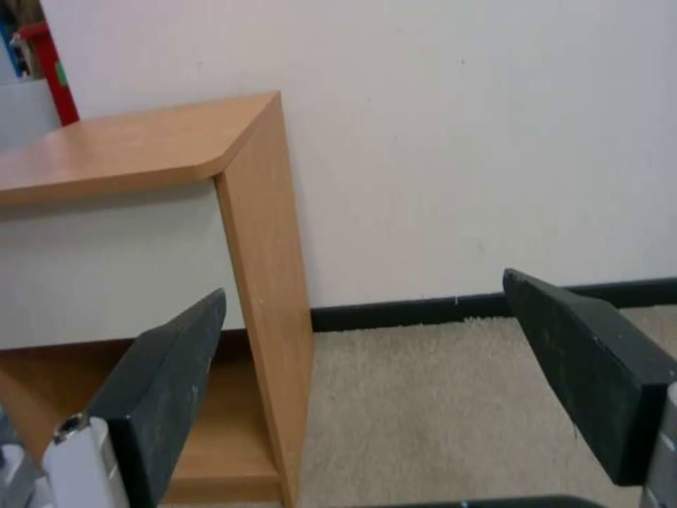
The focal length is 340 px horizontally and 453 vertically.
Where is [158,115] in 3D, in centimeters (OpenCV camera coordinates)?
(-32.1, -18.4, 60.2)

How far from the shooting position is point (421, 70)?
634mm

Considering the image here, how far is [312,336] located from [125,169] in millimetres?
527

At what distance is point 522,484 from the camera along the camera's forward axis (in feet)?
1.84

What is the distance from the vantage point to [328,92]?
0.65 metres

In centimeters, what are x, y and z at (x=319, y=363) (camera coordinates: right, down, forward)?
(-5.0, 19.0, 80.3)

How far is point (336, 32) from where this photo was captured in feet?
2.02

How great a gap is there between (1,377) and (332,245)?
57.2 cm

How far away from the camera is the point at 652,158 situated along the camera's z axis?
0.68 metres

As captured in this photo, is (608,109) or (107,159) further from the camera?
(608,109)

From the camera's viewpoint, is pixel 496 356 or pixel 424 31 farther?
pixel 496 356

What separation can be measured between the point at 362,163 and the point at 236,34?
294 mm

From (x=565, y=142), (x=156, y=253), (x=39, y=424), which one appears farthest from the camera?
(x=565, y=142)

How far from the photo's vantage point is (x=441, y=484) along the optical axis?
0.58 m

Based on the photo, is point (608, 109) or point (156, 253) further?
point (608, 109)

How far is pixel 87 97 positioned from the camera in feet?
2.19

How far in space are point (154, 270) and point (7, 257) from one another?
0.595ft

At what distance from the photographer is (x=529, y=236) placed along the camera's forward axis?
75.6 centimetres

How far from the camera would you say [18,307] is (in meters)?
0.45

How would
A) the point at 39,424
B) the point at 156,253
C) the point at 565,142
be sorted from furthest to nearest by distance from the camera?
the point at 565,142
the point at 39,424
the point at 156,253

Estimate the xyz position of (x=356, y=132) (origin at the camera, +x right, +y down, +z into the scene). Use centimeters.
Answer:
(3.1, -18.1, 68.1)

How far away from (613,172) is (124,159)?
33.74 inches

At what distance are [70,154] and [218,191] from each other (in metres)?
0.24
